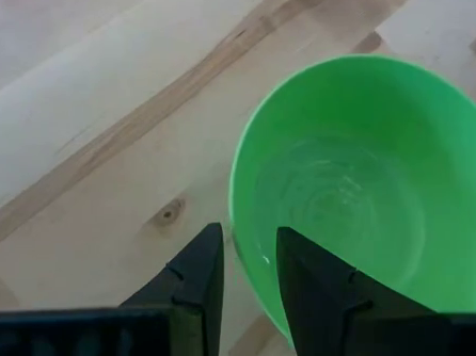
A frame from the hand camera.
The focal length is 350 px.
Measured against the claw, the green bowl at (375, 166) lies right.
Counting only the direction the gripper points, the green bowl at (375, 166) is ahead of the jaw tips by 0.064 metres.
